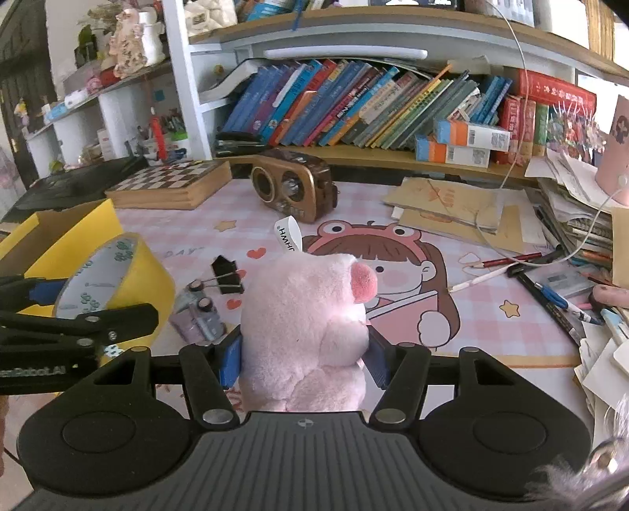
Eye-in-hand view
Relative to the camera, the small toy car at x=197, y=315 sits at a depth of 23.9 cm.
The depth of the point at x=239, y=188 exceeds that of the pink plush pig at x=307, y=315 by 43.6 cm.
Relative to the camera, the point at x=481, y=405 sits at a depth of 5.4 cm.
From the lens, the black binder clip at x=226, y=273 is about 29.4 cm away.
Subtracting the depth of the point at x=352, y=261 from that of the point at x=77, y=184 gives 55.3 cm.
Looking through the camera, the point at x=243, y=377 is about 10.8 cm away.
Between the point at x=196, y=86 and the point at x=253, y=15, the more distant from the lens is the point at x=196, y=86.
